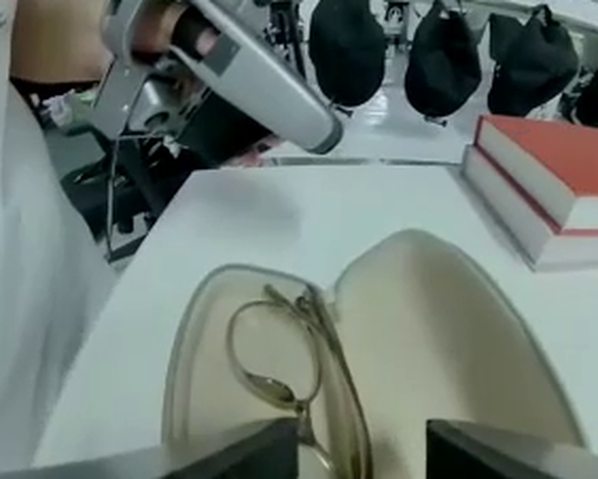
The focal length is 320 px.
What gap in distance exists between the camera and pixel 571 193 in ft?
0.530

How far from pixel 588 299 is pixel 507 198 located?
0.360 feet

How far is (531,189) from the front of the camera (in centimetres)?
20.8

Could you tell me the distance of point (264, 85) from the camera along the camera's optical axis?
0.511ft

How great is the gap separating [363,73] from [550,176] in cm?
45.2

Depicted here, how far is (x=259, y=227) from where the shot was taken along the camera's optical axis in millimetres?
277

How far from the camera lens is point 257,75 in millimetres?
154

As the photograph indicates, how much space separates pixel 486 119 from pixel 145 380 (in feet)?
1.169

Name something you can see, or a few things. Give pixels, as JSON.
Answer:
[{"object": "case", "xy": [467, 321]}, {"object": "glasses", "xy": [344, 448]}]

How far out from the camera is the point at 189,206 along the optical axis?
1.033ft

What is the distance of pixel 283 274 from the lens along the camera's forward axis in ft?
0.605

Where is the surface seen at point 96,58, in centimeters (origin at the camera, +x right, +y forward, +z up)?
(-14.7, 20.1, 12.7)

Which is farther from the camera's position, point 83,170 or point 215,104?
point 83,170

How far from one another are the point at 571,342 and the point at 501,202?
142mm

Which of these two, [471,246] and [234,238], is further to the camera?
[234,238]

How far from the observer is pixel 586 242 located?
17.8 cm

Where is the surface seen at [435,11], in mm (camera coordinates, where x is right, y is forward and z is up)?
(235, 490, 430)

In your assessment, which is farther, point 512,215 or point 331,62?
point 331,62
